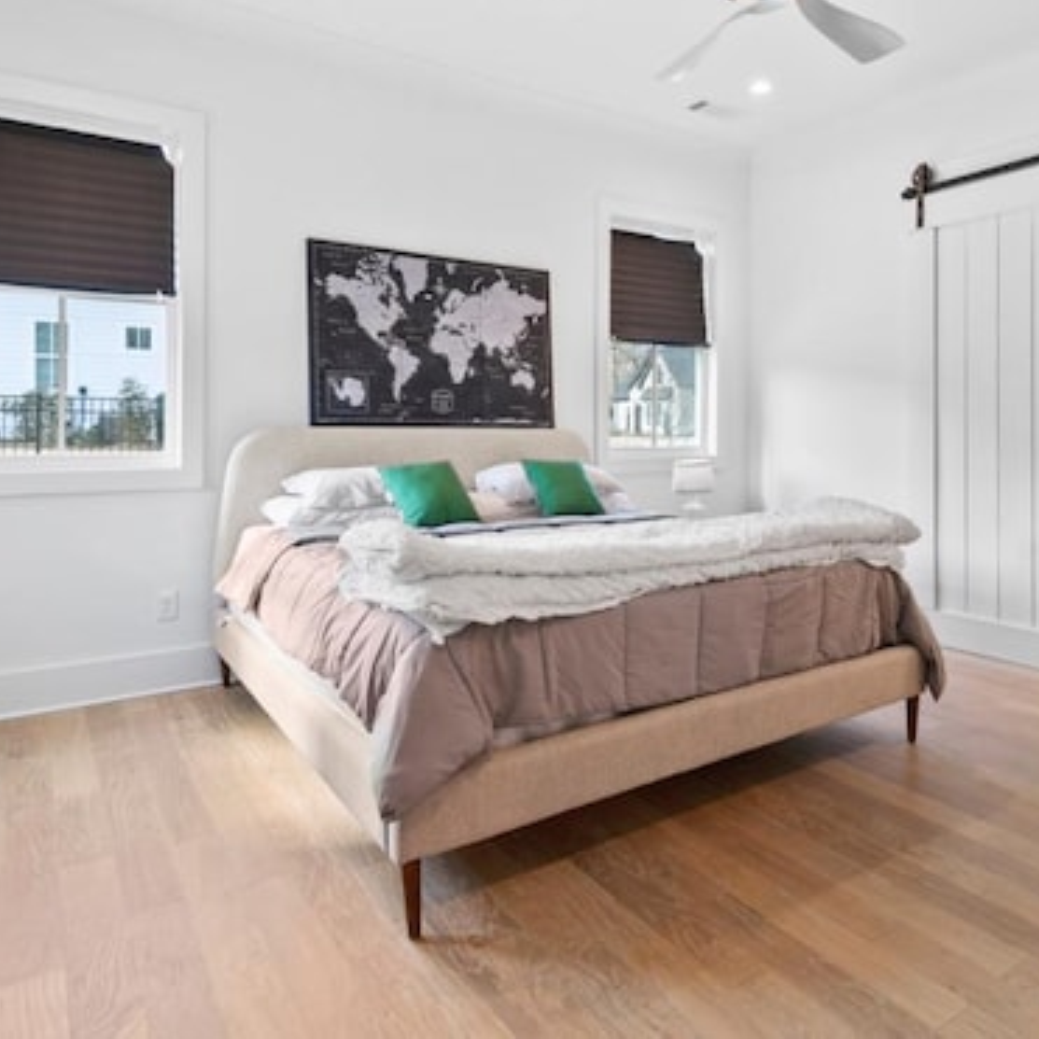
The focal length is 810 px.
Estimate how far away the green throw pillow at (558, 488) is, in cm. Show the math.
Edges: (522, 462), (605, 513)
Physical size ≈ 44.4 cm
Size in pixels = sqrt((605 - 522)^2 + (513 - 462)^2) = 97 px
Depth = focal length * physical size / size in pixels = 810 * 44.4 / 97 = 370.8 cm
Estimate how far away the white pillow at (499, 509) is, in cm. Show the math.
Edges: (473, 505), (537, 514)
Physical size ≈ 29.0 cm
Size in pixels = sqrt((537 - 473)^2 + (514 - 505)^2) = 65 px
Depth = focal length * physical size / size in pixels = 810 * 29.0 / 65 = 361.4 cm
